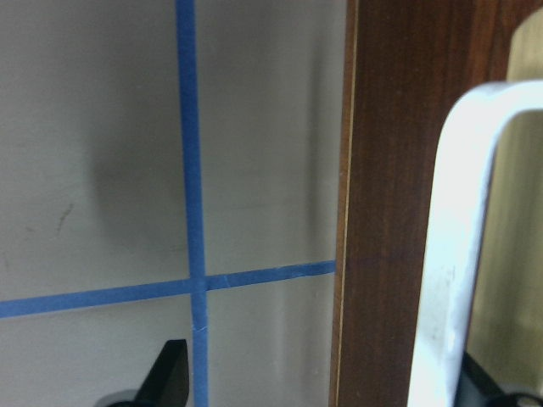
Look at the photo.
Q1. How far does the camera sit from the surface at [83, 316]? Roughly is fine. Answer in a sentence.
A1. Looking through the camera, the surface at [83, 316] is about 0.23 meters away.

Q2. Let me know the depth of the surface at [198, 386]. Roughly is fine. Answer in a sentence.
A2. Along the camera's viewing axis, the surface at [198, 386] is 0.27 meters out.

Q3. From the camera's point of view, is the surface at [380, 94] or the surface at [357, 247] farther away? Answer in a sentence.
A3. Of the surface at [357, 247] and the surface at [380, 94], the camera is farther from the surface at [357, 247].

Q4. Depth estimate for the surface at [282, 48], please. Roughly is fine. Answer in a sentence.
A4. The estimated depth of the surface at [282, 48] from the camera is 0.23 meters.

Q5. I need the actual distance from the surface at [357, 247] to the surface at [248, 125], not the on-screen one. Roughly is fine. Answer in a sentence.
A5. Measured point to point, the surface at [357, 247] and the surface at [248, 125] are 0.10 meters apart.

